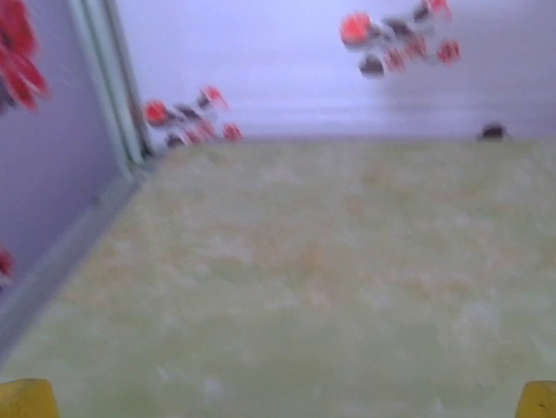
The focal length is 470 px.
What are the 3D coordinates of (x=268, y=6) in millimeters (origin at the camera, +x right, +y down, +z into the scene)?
(-9, -200, 467)

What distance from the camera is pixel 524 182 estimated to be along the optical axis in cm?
38.7

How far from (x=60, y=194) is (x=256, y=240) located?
228 millimetres

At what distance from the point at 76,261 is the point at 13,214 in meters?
0.068

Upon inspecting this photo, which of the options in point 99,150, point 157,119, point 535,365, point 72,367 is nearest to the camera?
point 535,365

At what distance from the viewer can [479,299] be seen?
10.95 inches

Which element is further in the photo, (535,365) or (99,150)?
(99,150)

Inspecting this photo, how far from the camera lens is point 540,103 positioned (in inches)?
18.43

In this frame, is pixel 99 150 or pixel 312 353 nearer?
pixel 312 353

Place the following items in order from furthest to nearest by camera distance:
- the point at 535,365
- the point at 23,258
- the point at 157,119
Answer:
the point at 157,119 → the point at 23,258 → the point at 535,365

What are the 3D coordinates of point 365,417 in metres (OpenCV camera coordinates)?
(0.042, 0.101, 0.219)

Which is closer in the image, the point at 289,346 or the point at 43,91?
the point at 289,346

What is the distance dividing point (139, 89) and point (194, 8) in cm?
11.5

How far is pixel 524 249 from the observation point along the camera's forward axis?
31.4 cm

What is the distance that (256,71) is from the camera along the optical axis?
50.4cm

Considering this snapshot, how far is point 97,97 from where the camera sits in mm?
514

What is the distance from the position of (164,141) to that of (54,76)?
14.9cm

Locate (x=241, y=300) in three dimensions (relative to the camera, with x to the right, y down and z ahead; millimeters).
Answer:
(-24, 59, 298)

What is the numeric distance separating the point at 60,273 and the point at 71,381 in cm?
15.6

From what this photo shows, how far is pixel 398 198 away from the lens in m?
0.384

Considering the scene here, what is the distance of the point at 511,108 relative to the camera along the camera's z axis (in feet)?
1.562

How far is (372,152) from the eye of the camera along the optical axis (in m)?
0.461

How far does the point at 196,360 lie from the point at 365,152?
28.2cm
